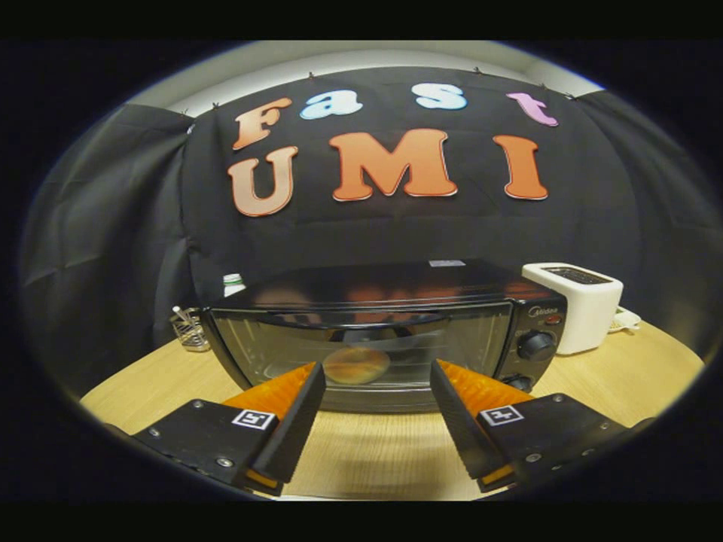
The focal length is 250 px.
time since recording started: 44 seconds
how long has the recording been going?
it's been going for 44 seconds.
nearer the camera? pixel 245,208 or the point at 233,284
The point at 233,284
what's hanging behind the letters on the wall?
a black cloth
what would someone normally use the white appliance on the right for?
it looks like a toaster, so it's for toasting bread.
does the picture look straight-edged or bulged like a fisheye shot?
bulged, like a fisheye shot
